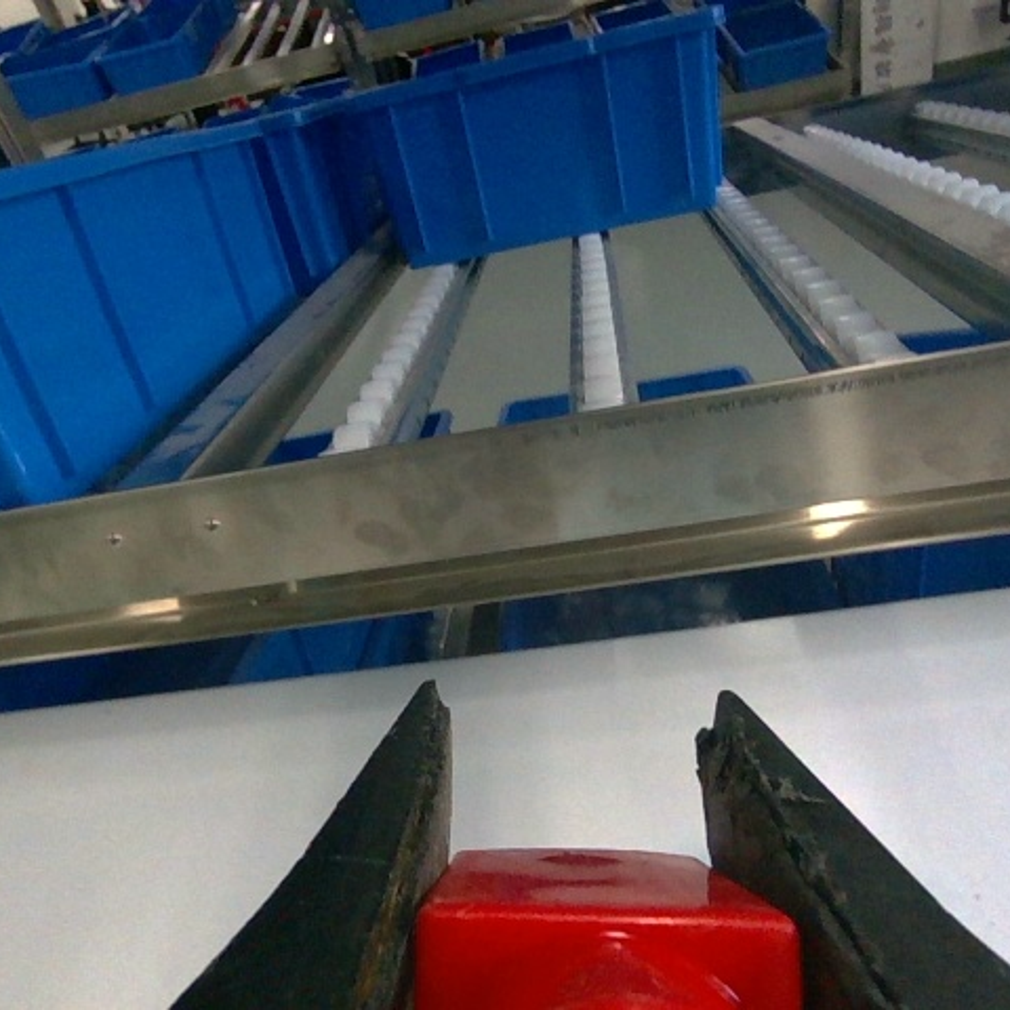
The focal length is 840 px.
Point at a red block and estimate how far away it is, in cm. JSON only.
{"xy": [611, 924], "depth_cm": 7.0}
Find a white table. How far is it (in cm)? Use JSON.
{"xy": [859, 697], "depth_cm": 45.1}
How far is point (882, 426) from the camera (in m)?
0.382
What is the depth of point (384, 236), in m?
0.925
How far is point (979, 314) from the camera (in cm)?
51.6
